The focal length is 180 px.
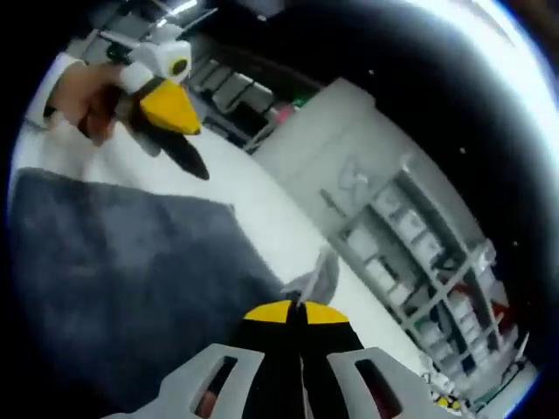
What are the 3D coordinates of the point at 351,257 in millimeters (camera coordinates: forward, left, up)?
(1984, -690, -448)

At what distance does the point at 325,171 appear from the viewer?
249.1 cm

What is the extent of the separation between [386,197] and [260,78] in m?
3.590

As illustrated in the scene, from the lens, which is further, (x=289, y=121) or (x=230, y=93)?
(x=230, y=93)

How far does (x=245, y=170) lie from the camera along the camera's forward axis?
66.8 cm

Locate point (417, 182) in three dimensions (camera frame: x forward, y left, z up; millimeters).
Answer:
(1651, -1385, 374)

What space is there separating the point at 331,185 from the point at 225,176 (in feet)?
7.193

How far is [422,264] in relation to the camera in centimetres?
160.8

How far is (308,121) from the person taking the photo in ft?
7.832

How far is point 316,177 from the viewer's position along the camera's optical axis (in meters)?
2.521

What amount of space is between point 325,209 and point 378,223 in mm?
761

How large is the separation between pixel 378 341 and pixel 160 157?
66.3cm

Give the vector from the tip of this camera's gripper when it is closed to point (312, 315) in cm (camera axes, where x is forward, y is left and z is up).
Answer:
(-3.8, -0.1, 0.2)

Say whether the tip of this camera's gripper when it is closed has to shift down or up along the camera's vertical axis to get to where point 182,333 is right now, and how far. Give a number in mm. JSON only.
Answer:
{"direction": "down", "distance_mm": 30}

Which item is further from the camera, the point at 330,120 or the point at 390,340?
the point at 330,120

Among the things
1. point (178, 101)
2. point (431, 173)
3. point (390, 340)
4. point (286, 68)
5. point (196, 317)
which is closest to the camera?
point (178, 101)

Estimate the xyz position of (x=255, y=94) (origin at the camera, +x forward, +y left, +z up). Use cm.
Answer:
(327.7, 73.7, 260.3)

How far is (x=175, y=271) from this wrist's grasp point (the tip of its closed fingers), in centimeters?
11.6

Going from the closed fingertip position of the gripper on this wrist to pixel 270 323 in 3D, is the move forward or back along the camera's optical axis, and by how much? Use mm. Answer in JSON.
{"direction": "back", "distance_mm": 47}

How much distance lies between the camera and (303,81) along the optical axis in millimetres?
2988

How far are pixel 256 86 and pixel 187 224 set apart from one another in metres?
4.219

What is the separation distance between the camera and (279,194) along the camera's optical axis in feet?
2.705

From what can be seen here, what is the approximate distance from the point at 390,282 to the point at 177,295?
2.373 m

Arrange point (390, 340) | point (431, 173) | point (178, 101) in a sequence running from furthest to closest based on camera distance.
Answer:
point (431, 173) > point (390, 340) > point (178, 101)

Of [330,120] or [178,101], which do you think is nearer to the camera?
[178,101]

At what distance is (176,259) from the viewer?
0.151 meters

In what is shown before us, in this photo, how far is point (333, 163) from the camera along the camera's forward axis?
2.458m
